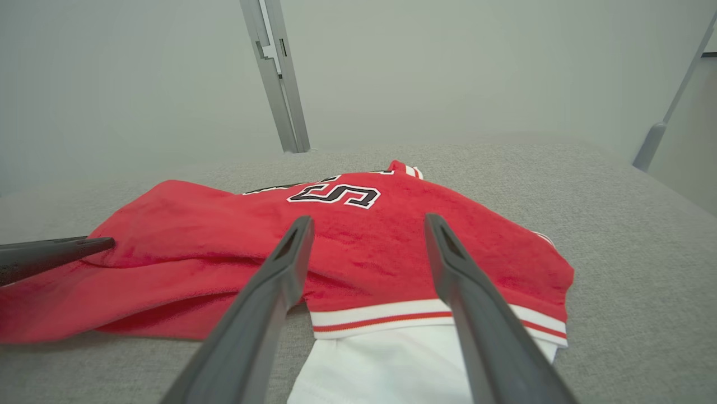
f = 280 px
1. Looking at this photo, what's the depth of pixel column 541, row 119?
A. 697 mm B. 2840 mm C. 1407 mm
A
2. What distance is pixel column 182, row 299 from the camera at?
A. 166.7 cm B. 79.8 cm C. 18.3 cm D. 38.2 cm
C
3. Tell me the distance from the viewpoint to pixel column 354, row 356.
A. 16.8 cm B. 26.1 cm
A
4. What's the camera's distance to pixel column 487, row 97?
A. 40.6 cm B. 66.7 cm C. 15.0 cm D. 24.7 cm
B
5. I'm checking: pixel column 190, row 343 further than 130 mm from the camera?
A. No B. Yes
B
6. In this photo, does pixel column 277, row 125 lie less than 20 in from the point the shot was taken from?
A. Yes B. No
B
